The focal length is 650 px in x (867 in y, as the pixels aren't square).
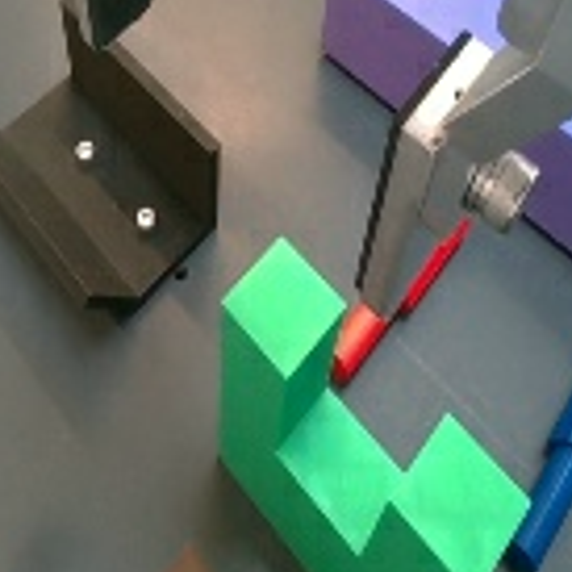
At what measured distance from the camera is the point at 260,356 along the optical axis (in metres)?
0.217

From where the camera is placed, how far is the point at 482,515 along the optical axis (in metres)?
0.199

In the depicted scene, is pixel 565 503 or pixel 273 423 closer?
pixel 273 423

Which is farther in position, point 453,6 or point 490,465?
point 453,6

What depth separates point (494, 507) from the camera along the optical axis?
0.200m

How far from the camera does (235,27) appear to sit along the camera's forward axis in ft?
1.387

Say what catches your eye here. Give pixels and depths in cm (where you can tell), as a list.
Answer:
- red peg (415, 286)
- fixture (93, 185): 35.1 cm

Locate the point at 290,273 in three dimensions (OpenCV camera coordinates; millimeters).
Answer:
(1, -3, 226)

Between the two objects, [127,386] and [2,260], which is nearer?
[127,386]

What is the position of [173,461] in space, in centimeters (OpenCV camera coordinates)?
(-5.2, 6.1, 29.8)

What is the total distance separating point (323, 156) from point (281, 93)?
44mm

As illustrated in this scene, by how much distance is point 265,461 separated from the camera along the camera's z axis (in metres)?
0.260

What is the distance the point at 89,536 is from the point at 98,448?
31 mm

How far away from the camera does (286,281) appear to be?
225mm

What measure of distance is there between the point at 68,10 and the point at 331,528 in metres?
0.249

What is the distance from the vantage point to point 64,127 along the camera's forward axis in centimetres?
36.5

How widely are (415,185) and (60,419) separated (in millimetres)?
231

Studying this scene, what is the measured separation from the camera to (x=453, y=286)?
1.165 ft
